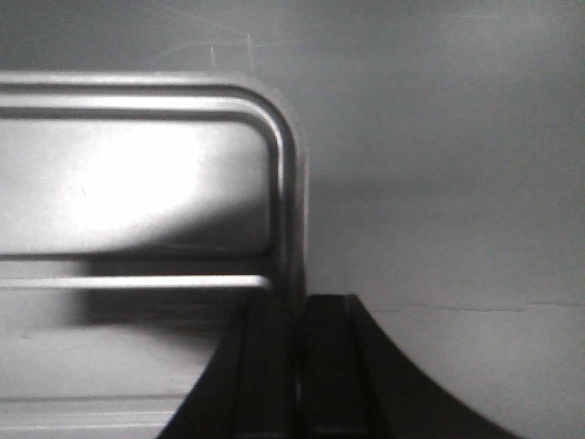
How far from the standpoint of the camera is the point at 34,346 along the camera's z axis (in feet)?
0.42

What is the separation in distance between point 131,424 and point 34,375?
31 mm

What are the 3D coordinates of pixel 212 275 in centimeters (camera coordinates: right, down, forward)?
(-2.2, 1.9, 12.4)

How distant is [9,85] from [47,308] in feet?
0.20

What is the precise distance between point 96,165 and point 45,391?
0.225ft

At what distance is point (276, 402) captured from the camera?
0.08m

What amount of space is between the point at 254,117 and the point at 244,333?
0.175 feet

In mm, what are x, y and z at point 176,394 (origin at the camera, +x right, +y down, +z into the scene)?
(-34, 56, 134)

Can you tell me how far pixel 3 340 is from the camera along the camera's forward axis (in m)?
0.13

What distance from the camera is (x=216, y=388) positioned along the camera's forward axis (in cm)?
7.9

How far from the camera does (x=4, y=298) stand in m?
0.13

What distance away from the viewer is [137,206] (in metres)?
0.12

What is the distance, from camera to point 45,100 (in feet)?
0.36

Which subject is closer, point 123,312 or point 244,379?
point 244,379

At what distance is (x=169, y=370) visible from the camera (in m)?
0.13

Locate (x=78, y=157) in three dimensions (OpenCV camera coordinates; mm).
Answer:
(-55, -12, 117)

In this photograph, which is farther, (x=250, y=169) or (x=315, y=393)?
(x=250, y=169)

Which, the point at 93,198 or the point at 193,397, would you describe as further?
the point at 93,198

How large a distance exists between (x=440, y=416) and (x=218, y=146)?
8.0cm

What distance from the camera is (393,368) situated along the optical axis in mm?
82

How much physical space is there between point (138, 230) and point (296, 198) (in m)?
0.04
